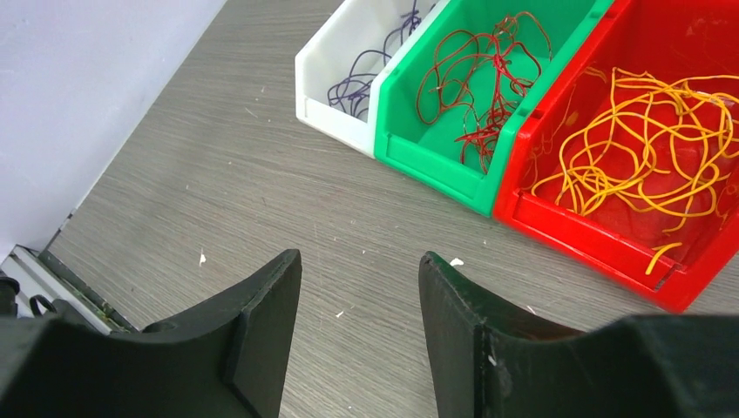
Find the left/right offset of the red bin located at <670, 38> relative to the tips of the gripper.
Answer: right: 0.21 m
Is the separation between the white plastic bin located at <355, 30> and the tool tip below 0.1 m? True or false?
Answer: false
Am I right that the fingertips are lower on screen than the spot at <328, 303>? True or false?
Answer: false
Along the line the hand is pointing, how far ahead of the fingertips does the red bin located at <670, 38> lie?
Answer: roughly 0.17 m
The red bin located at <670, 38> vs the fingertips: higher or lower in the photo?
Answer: higher
